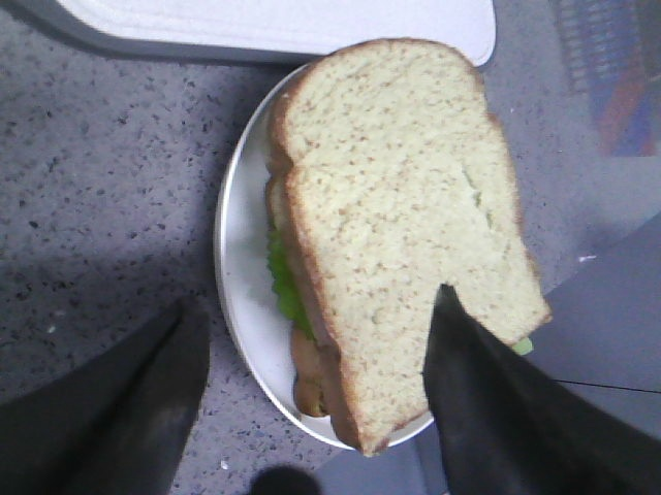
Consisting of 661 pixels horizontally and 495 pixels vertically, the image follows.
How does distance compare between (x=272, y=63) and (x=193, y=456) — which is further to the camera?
(x=272, y=63)

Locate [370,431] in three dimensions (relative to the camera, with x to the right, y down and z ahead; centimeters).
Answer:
(1.4, 7.5, 18.4)

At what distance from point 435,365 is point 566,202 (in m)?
0.374

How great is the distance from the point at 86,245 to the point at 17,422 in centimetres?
11.5

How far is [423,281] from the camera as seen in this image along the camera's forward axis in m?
0.198

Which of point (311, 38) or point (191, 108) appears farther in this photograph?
point (311, 38)

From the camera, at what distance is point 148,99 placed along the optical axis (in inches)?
7.52

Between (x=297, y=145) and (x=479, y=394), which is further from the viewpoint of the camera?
(x=297, y=145)

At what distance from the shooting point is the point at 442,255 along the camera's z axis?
203mm

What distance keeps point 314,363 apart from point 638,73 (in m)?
0.608

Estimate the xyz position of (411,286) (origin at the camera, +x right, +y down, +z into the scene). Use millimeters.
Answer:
(31, 24, 195)

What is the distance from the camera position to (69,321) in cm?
16.6

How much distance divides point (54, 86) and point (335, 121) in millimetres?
94

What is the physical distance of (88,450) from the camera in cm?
6.7

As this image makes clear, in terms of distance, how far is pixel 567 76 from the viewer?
0.464m

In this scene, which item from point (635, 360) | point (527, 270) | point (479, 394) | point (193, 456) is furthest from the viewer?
point (635, 360)

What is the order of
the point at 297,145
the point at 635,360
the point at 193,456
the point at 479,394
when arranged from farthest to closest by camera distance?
the point at 635,360 > the point at 193,456 > the point at 297,145 > the point at 479,394

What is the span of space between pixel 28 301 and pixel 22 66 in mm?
75

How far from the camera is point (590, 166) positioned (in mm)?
482

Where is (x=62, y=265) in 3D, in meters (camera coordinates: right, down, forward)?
(-0.088, 0.013, 0.166)

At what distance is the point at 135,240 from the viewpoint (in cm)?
18.3

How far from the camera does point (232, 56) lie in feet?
0.703

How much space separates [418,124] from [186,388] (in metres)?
0.134
